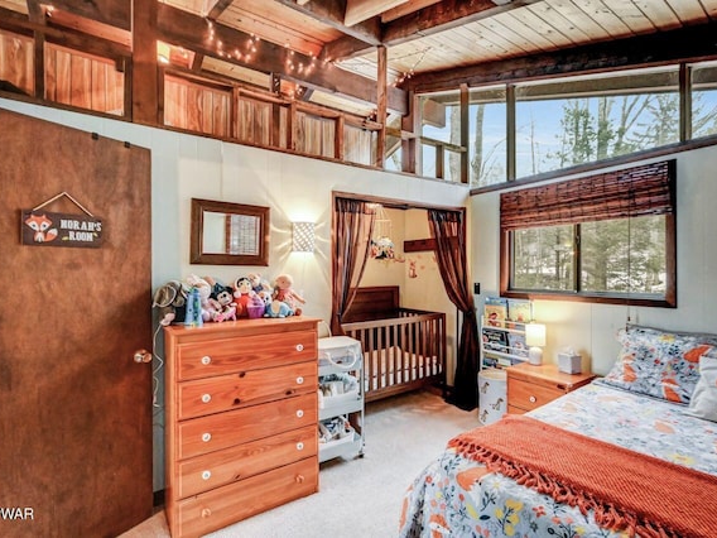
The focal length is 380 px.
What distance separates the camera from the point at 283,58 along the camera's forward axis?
3499 mm

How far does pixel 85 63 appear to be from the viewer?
3101mm

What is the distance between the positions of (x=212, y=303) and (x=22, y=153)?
48.5 inches

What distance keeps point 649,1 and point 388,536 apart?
3913 mm

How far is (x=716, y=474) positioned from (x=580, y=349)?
75.5 inches

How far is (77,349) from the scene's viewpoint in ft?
6.47

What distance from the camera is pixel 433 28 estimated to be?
10.2 feet

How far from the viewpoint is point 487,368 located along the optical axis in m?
4.14

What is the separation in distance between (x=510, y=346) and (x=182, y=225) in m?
3.31

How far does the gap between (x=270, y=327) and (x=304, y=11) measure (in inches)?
94.1

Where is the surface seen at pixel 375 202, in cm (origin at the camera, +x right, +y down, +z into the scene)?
(16, -64, 365)

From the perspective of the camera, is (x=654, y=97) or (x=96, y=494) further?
(x=654, y=97)

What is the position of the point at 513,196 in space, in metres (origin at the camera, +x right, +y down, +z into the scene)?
(1.62, -0.77, 4.06)

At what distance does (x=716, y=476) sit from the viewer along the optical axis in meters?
1.65

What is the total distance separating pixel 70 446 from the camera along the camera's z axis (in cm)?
194

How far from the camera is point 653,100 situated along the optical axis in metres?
3.29

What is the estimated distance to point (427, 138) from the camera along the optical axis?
4.21 meters

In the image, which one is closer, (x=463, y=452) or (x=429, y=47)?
(x=463, y=452)

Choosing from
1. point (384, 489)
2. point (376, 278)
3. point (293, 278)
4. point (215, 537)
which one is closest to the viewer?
point (215, 537)

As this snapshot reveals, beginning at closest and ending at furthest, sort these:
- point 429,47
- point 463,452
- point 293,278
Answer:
point 463,452, point 293,278, point 429,47

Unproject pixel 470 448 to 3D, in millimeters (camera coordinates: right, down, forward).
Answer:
(522, 848, 1807)

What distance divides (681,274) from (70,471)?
428 centimetres

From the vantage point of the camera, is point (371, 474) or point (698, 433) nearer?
point (698, 433)
